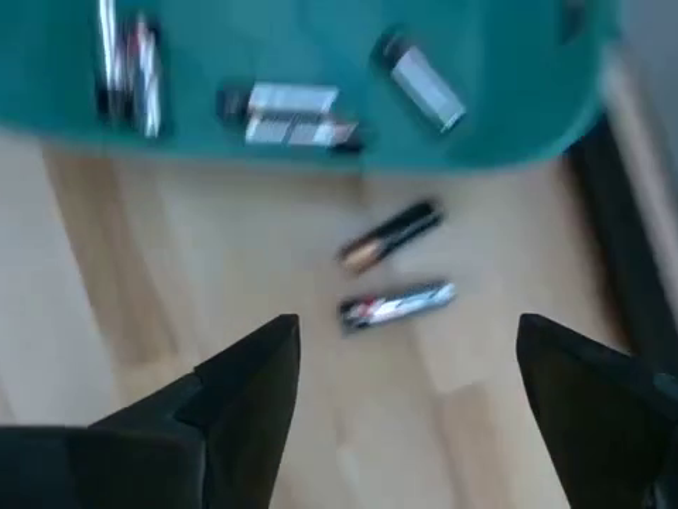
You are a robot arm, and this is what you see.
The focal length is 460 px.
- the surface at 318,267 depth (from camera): 20.7 centimeters
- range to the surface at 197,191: 20.6 centimeters
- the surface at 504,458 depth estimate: 20.6 centimeters
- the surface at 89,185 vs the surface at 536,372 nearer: The surface at 536,372
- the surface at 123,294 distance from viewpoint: 20.4 centimeters
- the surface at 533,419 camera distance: 20.7 centimeters
